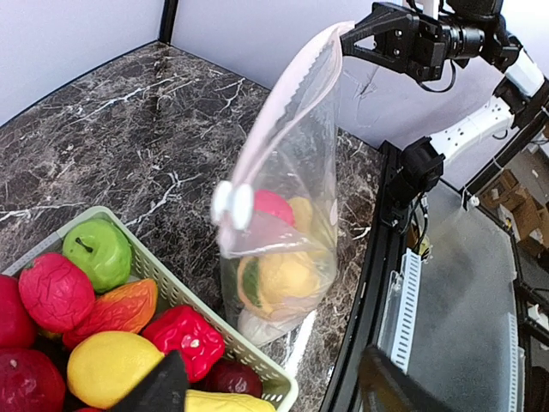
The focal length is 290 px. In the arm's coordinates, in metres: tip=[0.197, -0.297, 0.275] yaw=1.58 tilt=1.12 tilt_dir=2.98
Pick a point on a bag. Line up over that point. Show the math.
Bag: at (268, 299)
Where the gripper would land: (198, 389)
Error right in the picture ≈ 0.045 m
Error up in the picture ≈ 0.081 m
Picture right, in the arm's axes = (cos(yaw), sin(yaw)) = (cos(1.58), sin(1.58)) = (-0.009, 1.000)
Picture up, in the arm's axes = (-sin(yaw), cos(yaw)) = (-1.000, -0.009)
Move = error right × picture right + error up × picture up = 0.045 × (-0.009, 1.000) + 0.081 × (-1.000, -0.009) = (-0.081, 0.044) m
Goal = tip + move = (0.197, -0.297) + (-0.081, 0.044) = (0.116, -0.253) m
Distance to move = √((-0.081)² + 0.044²) = 0.092 m
Lined up before moving (within 0.02 m)? 0.092 ≥ 0.02, so no
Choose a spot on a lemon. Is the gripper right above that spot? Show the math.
Lemon: at (109, 362)
Where the gripper would land: (198, 389)
Error right in the picture ≈ -0.082 m
Error up in the picture ≈ 0.005 m
Picture right, in the arm's axes = (cos(yaw), sin(yaw)) = (cos(1.58), sin(1.58)) = (-0.009, 1.000)
Picture up, in the arm's axes = (-sin(yaw), cos(yaw)) = (-1.000, -0.009)
Move = error right × picture right + error up × picture up = -0.082 × (-0.009, 1.000) + 0.005 × (-1.000, -0.009) = (-0.004, -0.082) m
Goal = tip + move = (0.197, -0.297) + (-0.004, -0.082) = (0.193, -0.379) m
Distance to move = √((-0.004)² + (-0.082)²) = 0.082 m
Lined up (within 0.02 m)? 0.082 ≥ 0.02, so no
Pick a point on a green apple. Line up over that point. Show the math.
Green apple: at (96, 245)
Where the gripper would land: (198, 389)
Error right in the picture ≈ -0.125 m
Error up in the picture ≈ 0.114 m
Picture right, in the arm's axes = (cos(yaw), sin(yaw)) = (cos(1.58), sin(1.58)) = (-0.009, 1.000)
Picture up, in the arm's axes = (-sin(yaw), cos(yaw)) = (-1.000, -0.009)
Move = error right × picture right + error up × picture up = -0.125 × (-0.009, 1.000) + 0.114 × (-1.000, -0.009) = (-0.113, -0.126) m
Goal = tip + move = (0.197, -0.297) + (-0.113, -0.126) = (0.084, -0.423) m
Distance to move = √((-0.113)² + (-0.126)²) = 0.169 m
Lined up before moving (within 0.02 m)? 0.169 ≥ 0.02, so no
